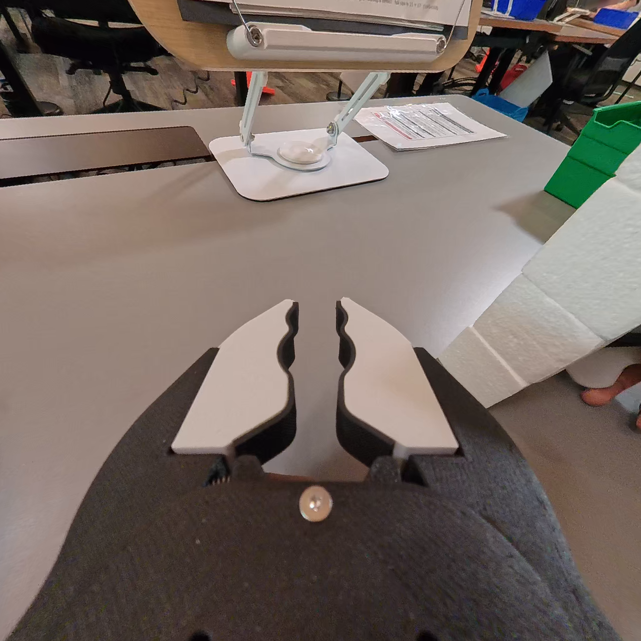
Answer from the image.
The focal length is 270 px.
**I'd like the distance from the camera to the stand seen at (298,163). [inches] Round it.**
14 inches

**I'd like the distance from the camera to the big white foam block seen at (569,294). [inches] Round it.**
5 inches

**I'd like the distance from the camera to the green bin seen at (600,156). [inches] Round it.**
14 inches

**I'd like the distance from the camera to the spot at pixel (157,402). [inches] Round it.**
3 inches

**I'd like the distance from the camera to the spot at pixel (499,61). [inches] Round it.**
97 inches

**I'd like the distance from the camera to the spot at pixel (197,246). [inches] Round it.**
10 inches

